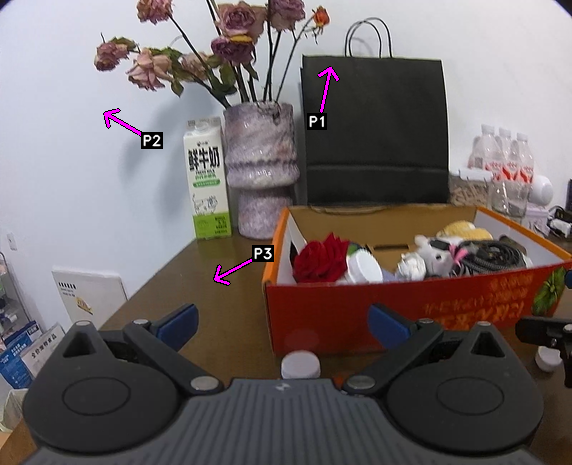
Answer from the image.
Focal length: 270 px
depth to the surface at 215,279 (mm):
345
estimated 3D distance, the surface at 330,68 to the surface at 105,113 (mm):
581
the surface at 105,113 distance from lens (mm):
541
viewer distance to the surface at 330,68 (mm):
375
